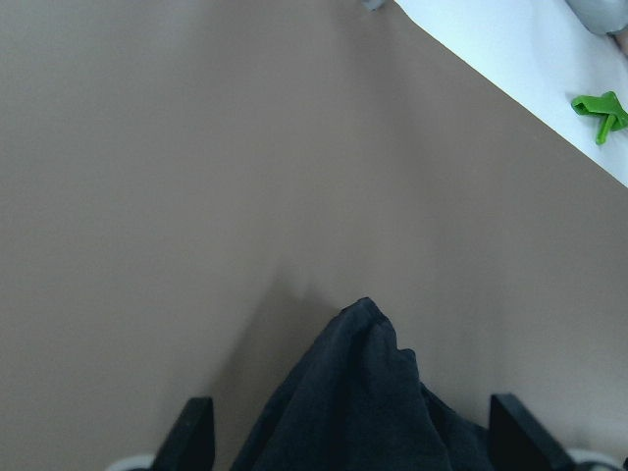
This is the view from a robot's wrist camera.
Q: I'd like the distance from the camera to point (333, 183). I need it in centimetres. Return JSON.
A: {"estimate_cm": 34.4}
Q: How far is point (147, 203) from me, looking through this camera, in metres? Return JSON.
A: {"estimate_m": 0.258}
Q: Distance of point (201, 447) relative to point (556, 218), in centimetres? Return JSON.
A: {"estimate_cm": 49.4}
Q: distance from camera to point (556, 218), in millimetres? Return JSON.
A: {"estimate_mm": 507}
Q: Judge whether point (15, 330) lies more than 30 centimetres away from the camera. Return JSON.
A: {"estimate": false}
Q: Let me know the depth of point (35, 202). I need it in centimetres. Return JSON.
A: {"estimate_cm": 22.6}
